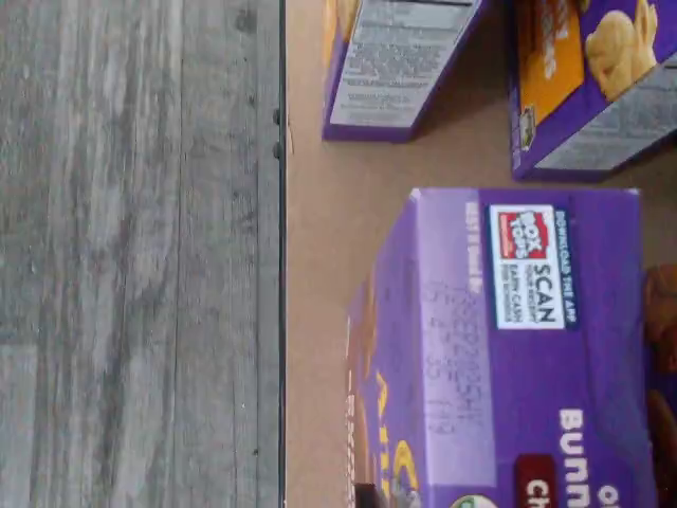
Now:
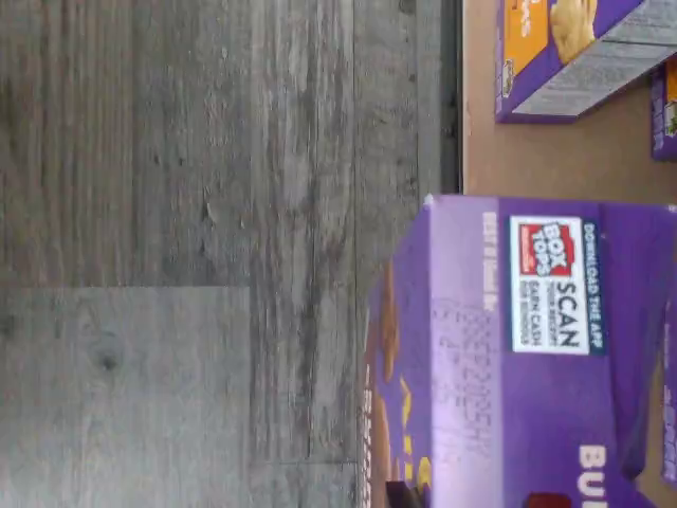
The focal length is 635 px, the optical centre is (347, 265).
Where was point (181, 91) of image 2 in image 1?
out of view
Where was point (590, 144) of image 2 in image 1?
[436, 164]
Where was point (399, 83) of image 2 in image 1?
[236, 105]
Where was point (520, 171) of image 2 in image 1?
[353, 195]
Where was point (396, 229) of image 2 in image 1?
[229, 272]
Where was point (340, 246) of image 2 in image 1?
[158, 293]
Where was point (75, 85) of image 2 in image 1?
out of view
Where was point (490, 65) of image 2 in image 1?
[315, 73]
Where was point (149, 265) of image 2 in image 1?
out of view
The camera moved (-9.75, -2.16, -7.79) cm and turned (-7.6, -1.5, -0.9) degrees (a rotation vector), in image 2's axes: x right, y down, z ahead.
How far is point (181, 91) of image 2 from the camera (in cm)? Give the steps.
Match in image 1: out of view, so can't triangulate
Depth by eye ≈ 45.6 cm
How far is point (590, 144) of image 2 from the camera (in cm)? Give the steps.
Match in image 1: (436, 164)
Lens distortion: small
Without the rotation = (436, 164) rotated by (7.6, 1.5, 0.9) degrees = (458, 76)
Disparity in x = 458 − 590 = -132 px
Pixels from centre = 458 − 347 = 111 px
Depth = (focal length × move right − pixels from centre × move ahead) ÷ disparity = (635 × (-9.75) − 111 × (-7.79)) ÷ (-132) = (-6191.25 − (-864.69)) ÷ (-132) = -5326.56 ÷ (-132) = 40.4 cm
